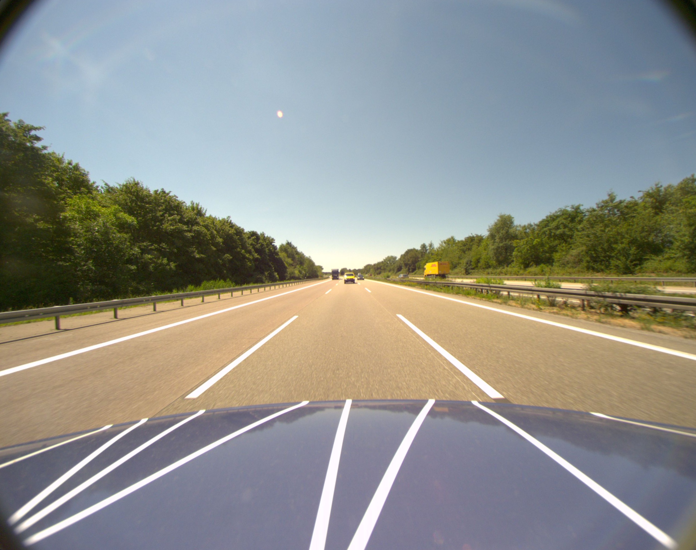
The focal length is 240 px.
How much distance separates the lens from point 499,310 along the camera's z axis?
9.99m

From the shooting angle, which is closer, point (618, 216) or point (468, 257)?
point (618, 216)

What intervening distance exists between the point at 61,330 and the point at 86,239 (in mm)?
12245

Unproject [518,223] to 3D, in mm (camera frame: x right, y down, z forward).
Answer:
(33993, -10928, 49042)

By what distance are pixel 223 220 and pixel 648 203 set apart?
61.6 meters

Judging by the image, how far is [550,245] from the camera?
40.2 meters

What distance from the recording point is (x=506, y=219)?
4927cm

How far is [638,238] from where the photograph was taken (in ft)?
87.7

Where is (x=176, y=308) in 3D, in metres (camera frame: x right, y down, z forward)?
(-9.72, 1.76, 13.77)

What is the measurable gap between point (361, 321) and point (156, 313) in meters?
10.6

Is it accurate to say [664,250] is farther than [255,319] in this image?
Yes

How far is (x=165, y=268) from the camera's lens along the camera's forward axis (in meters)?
22.9

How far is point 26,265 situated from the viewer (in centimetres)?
1397

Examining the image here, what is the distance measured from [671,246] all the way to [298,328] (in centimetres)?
3924

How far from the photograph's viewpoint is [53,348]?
20.6 feet

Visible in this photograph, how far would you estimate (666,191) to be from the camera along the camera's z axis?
1089 inches

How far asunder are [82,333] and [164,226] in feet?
66.8

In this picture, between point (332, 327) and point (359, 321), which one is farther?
point (359, 321)

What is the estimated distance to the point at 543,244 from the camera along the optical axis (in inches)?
1574

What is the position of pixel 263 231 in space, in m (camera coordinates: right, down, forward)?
(-22.38, -11.90, 63.70)

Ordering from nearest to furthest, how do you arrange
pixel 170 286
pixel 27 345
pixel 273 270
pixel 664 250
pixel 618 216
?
pixel 27 345 < pixel 170 286 < pixel 664 250 < pixel 618 216 < pixel 273 270

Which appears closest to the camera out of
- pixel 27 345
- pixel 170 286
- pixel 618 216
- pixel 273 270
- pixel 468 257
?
pixel 27 345

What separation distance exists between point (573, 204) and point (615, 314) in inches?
1698
